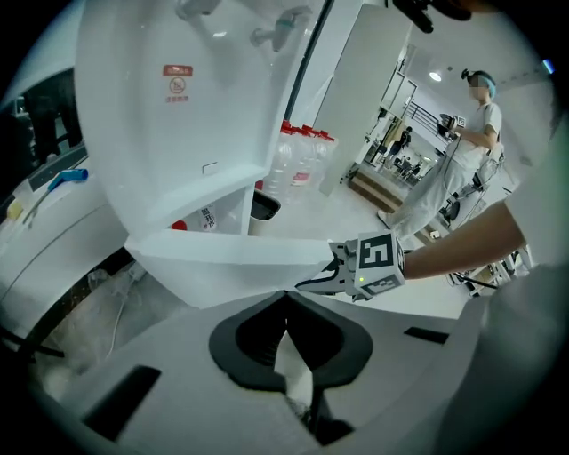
How far is the spot at [278, 297] from where the picture was taken?
[a] 50 mm
[b] 93 mm
[c] 175 mm
[b] 93 mm
If I'm looking through this camera, how far away is the spot at [234, 128]?
[a] 387 mm
[b] 803 mm
[c] 187 mm
[c] 187 mm
How long would a straight line from the spot at [181, 199] to the spot at [313, 307] be?
[a] 323 mm
[b] 125 mm
[c] 201 mm
[c] 201 mm
Range to the spot at [313, 307]?
[a] 599 mm
[b] 77 mm
[c] 152 mm
[d] 302 mm
[b] 77 mm
Estimate the true distance between the spot at [225, 125] and the spot at [368, 171].
[a] 3544 mm
[b] 2352 mm
[b] 2352 mm
Estimate the distance between the camera and the spot at [225, 125].
[a] 302 mm
[b] 170 mm
[b] 170 mm
